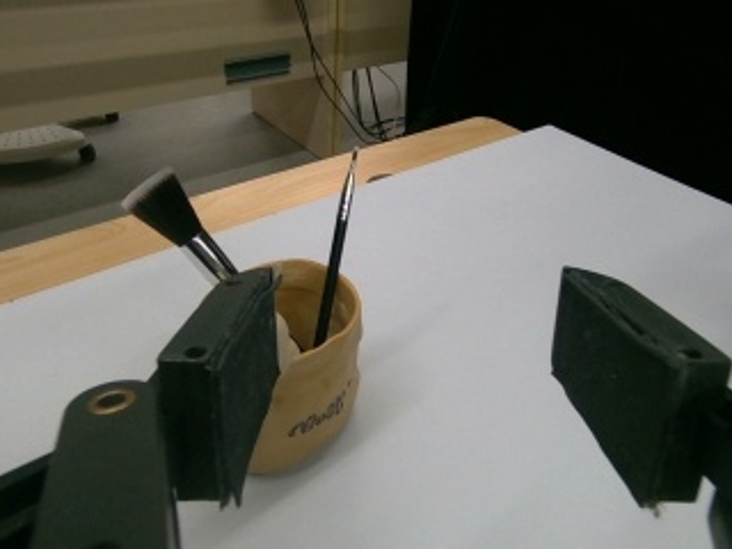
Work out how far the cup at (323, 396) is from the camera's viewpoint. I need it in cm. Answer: Around 23.2 centimetres.
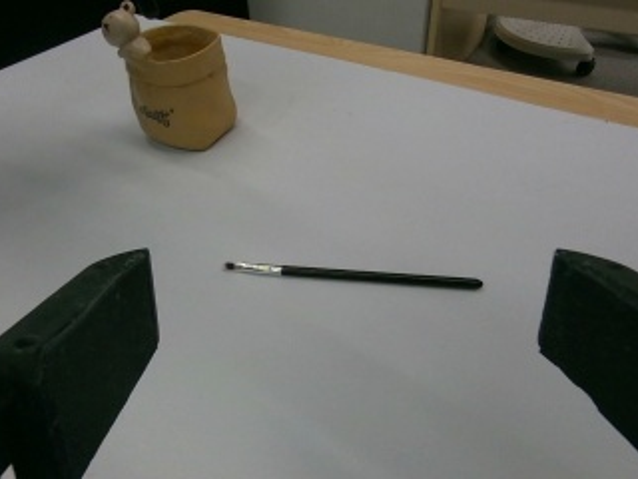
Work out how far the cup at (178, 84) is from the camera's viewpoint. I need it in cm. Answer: Around 31.4 centimetres.
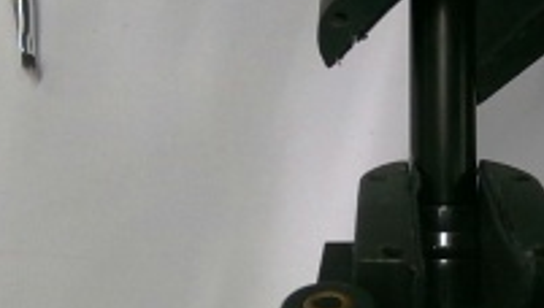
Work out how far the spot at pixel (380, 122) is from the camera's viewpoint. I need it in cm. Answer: Around 19.0 centimetres.
